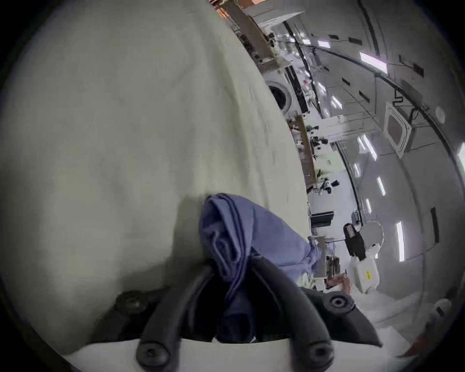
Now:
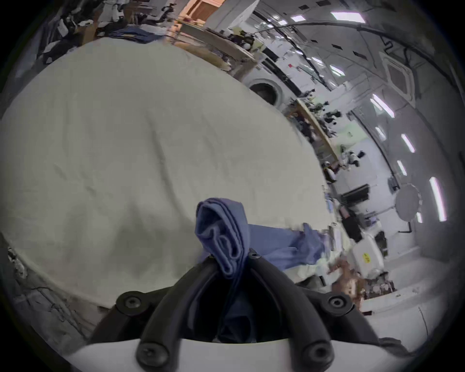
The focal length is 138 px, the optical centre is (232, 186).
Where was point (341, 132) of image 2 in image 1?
[322, 158]
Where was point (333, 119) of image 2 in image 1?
[318, 144]
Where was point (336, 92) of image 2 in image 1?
[328, 121]
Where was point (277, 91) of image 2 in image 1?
[286, 100]
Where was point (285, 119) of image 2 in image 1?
[288, 128]
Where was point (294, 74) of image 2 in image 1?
hidden
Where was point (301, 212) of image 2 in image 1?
[299, 222]
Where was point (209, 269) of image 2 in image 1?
on the gripper
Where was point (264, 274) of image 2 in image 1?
on the gripper
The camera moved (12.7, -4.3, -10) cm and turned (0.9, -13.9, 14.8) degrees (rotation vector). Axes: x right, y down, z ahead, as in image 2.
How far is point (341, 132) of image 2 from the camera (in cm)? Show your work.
In image 1: (322, 158)
Lens distortion: too large to triangulate
Depth by eye ≈ 388.2 cm
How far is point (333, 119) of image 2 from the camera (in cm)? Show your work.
In image 1: (318, 144)
Lens distortion: too large to triangulate
Depth by eye ≈ 321.9 cm
